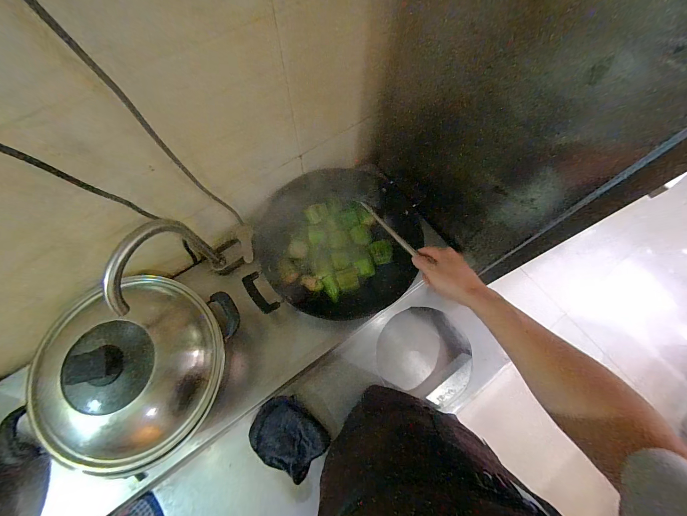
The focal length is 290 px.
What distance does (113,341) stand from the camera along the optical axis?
0.502 metres

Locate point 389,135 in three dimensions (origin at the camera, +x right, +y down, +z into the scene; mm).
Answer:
(112, -296, 699)

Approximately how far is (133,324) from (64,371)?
0.404 feet

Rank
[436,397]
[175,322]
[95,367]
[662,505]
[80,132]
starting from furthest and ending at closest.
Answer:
[436,397] → [175,322] → [95,367] → [80,132] → [662,505]

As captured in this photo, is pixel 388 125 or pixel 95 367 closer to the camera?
pixel 95 367

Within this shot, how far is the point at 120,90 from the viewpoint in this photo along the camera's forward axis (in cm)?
33.4

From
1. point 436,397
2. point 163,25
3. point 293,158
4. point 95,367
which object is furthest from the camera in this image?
point 436,397

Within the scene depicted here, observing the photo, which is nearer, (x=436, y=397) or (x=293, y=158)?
(x=293, y=158)

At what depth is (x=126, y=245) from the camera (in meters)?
0.460

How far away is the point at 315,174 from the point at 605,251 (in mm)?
1488

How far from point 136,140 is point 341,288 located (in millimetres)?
481

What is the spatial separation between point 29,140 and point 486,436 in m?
1.560

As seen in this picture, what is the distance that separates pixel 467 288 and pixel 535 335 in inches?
4.05

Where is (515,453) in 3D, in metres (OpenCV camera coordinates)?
(0.668, 0.760, 1.125)

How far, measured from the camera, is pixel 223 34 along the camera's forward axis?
1.255 ft

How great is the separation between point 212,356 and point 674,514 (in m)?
0.610

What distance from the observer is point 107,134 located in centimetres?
40.1

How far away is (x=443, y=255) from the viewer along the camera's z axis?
48.9 cm

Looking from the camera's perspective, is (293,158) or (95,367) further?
(293,158)

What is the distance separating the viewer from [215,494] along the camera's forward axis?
664 millimetres

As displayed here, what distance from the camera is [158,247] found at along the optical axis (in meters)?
0.702

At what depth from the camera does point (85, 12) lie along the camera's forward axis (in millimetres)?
281

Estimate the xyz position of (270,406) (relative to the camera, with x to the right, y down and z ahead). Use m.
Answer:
(-0.180, 0.364, 0.712)
